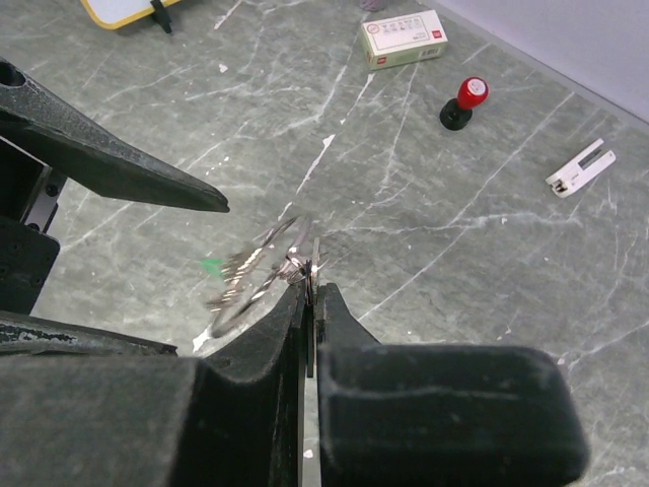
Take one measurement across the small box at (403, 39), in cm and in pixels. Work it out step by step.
True size ~ 11.6 cm
Endpoints: (363, 48), (444, 32)
Size in pixels = sqrt((444 - 363)**2 + (48 - 32)**2) = 83 px
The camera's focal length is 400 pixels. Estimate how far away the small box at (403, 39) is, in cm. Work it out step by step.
Distance = focal length * true size / size in pixels = 400 * 11.6 / 83 = 55.9 cm
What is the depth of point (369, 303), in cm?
49.4
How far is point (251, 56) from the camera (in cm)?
55.6
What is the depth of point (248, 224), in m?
0.50
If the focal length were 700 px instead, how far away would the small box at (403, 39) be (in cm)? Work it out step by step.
Distance = focal length * true size / size in pixels = 700 * 11.6 / 83 = 97.8 cm
